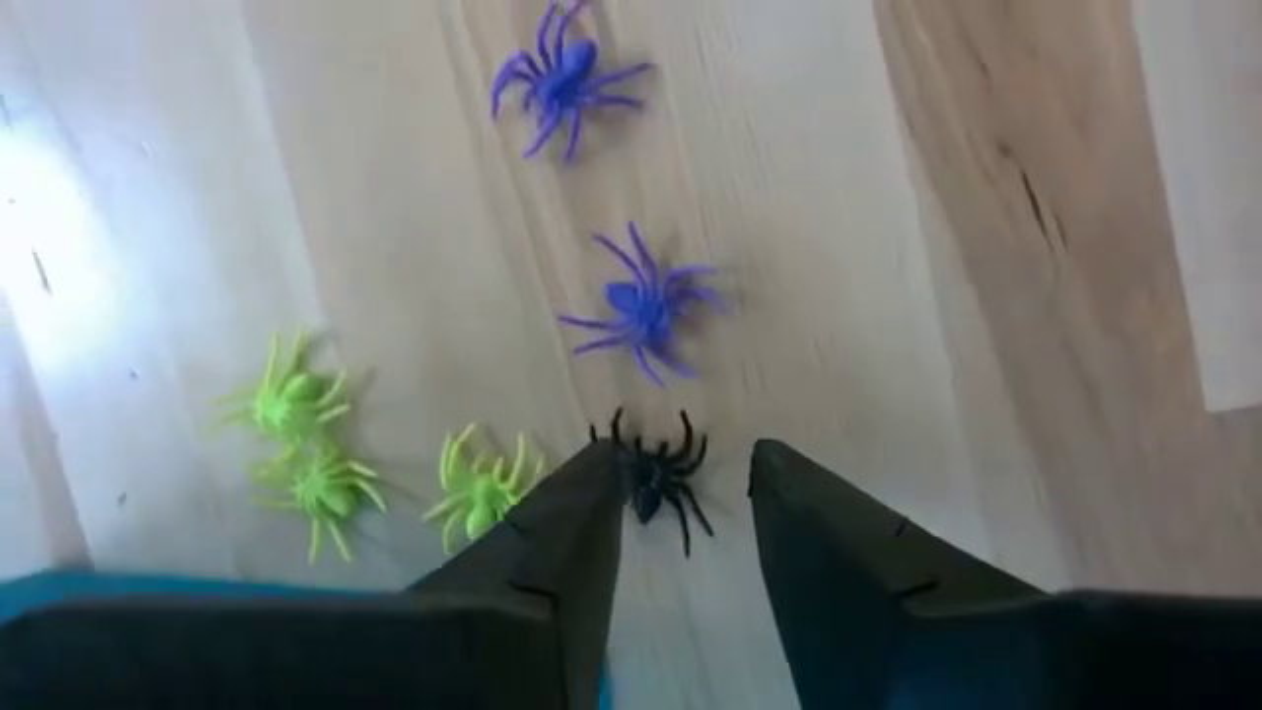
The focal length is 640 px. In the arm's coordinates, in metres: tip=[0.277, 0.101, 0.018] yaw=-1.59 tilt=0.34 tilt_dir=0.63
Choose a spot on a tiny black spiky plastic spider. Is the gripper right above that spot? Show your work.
Tiny black spiky plastic spider: pixel (659, 470)
Spot straight below the gripper: (710, 438)
Error right in the image: about -0.011 m
Error up in the image: about -0.008 m
Image right, in the arm's axes = (cos(yaw), sin(yaw)) = (cos(-1.59), sin(-1.59)) = (-0.019, -1.000)
Image up, in the arm's axes = (-sin(yaw), cos(yaw)) = (1.000, -0.019)
Move = error right * image right + error up * image up = -0.011 * (-0.019, -1.000) + (-0.008) * (1.000, -0.019) = (-0.008, 0.011) m
Target = tip + move = (0.277, 0.101) + (-0.008, 0.011) = (0.269, 0.112) m
Distance to move = sqrt((-0.008)^2 + 0.011^2) = 0.014 m
Lined up (within 0.02 m)? 0.014 < 0.02, so yes
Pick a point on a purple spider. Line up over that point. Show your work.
Purple spider: pixel (562, 85)
Spot straight below the gripper: (710, 438)
Error right in the image: about -0.031 m
Error up in the image: about 0.074 m
Image right, in the arm's axes = (cos(yaw), sin(yaw)) = (cos(-1.59), sin(-1.59)) = (-0.019, -1.000)
Image up, in the arm's axes = (-sin(yaw), cos(yaw)) = (1.000, -0.019)
Move = error right * image right + error up * image up = -0.031 * (-0.019, -1.000) + 0.074 * (1.000, -0.019) = (0.075, 0.030) m
Target = tip + move = (0.277, 0.101) + (0.075, 0.030) = (0.352, 0.131) m
Distance to move = sqrt(0.075^2 + 0.030^2) = 0.081 m
Lined up before the move (within 0.02 m)? 0.081 >= 0.02, so no
